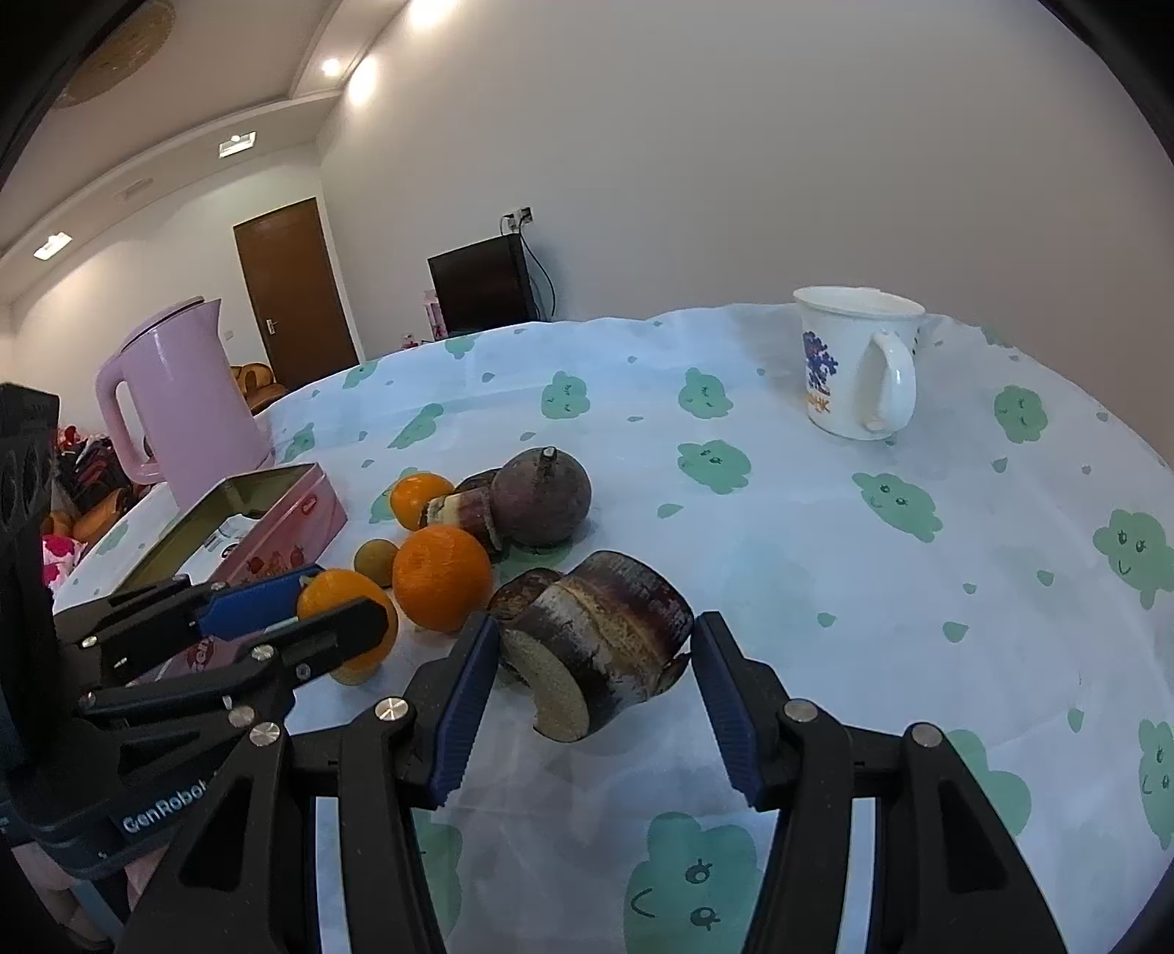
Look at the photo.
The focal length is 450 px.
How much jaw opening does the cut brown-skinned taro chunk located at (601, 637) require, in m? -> Around 0.045m across.
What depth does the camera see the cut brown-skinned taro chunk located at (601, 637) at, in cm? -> Its depth is about 10.2cm.
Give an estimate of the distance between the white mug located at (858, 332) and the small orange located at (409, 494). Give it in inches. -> Looks like 11.6in.
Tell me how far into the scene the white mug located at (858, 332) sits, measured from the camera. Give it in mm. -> Roughly 232mm from the viewpoint.
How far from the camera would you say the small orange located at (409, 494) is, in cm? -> I'd say 25.3cm.
